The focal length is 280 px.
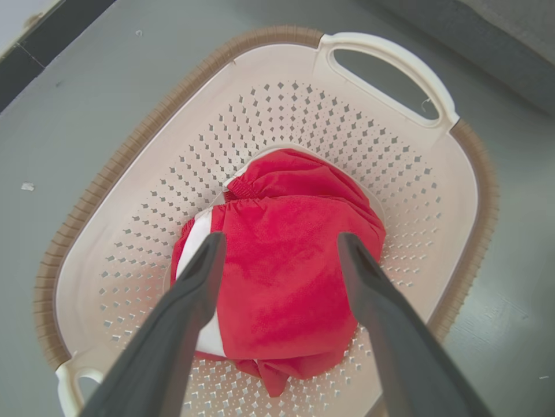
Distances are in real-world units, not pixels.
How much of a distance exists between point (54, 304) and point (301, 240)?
18.0 centimetres

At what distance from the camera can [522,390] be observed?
0.25 m

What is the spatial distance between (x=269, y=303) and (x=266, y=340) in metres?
0.02

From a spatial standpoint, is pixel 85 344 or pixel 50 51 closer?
pixel 85 344

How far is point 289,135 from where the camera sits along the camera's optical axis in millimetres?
276

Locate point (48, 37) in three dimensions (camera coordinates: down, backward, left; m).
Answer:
(-0.223, -0.351, 0.299)

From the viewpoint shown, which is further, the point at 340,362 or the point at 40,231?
the point at 40,231

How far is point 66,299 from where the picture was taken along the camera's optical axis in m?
0.21

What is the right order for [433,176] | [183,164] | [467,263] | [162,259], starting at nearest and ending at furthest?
[467,263] < [433,176] < [183,164] < [162,259]

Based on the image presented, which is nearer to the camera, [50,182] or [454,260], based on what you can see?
[454,260]

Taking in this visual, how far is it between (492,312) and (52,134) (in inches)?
21.68

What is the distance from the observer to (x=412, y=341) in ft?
0.20

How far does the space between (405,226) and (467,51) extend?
0.19 metres

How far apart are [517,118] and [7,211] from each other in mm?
623

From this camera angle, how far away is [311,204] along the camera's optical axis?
203mm

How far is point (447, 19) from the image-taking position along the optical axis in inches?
9.69

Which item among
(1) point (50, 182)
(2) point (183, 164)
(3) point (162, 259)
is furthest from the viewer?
(1) point (50, 182)

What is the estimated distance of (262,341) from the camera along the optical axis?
19.0 cm

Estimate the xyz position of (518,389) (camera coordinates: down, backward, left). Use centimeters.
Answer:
(17.6, -25.3, -23.4)

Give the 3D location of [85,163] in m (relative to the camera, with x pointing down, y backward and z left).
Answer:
(-0.056, -0.352, 0.240)

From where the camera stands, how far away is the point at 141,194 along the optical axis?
0.772ft

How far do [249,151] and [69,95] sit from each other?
0.28 meters

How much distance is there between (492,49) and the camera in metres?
0.24
